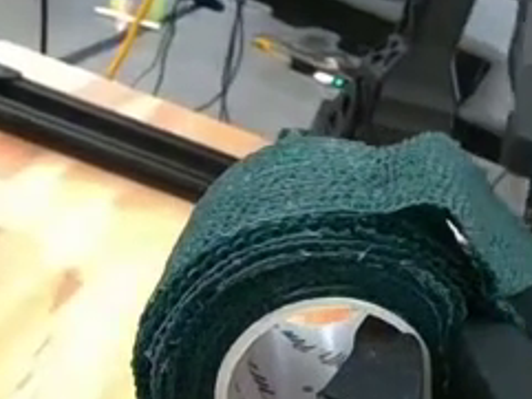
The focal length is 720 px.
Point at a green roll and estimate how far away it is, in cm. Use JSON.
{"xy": [356, 225], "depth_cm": 9.7}
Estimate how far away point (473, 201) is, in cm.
11.0
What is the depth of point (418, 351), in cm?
8.8
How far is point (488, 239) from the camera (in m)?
0.105
